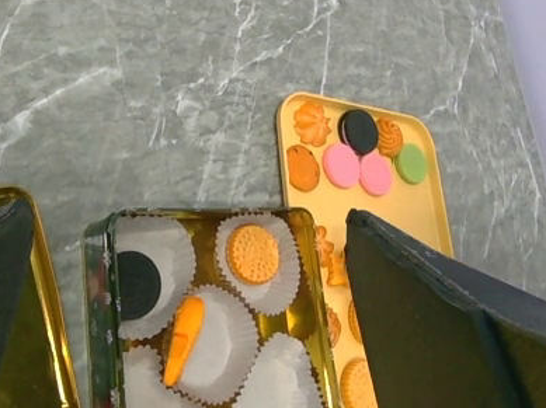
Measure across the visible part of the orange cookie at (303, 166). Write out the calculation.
True size ≈ 4.2 cm
Edges: (303, 146), (303, 191)
Apparent size = 191 − 146 = 45 px
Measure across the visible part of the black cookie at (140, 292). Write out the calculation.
True size ≈ 4.4 cm
Edges: (137, 252), (142, 316)
Apparent size = √((142 − 137)² + (316 − 252)²) = 64 px
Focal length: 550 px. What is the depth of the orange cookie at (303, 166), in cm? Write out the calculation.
Distance from the camera = focal length × true size / apparent size = 550 × 4.2 / 45 = 51.3 cm
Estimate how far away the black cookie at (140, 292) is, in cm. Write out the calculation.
Distance from the camera = focal length × true size / apparent size = 550 × 4.4 / 64 = 37.8 cm
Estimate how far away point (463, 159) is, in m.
0.661
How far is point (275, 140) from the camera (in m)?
0.506
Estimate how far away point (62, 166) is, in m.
0.391
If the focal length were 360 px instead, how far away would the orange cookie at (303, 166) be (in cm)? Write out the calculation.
Distance from the camera = focal length × true size / apparent size = 360 × 4.2 / 45 = 33.6 cm
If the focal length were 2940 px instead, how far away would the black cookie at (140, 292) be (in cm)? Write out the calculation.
Distance from the camera = focal length × true size / apparent size = 2940 × 4.4 / 64 = 202.1 cm
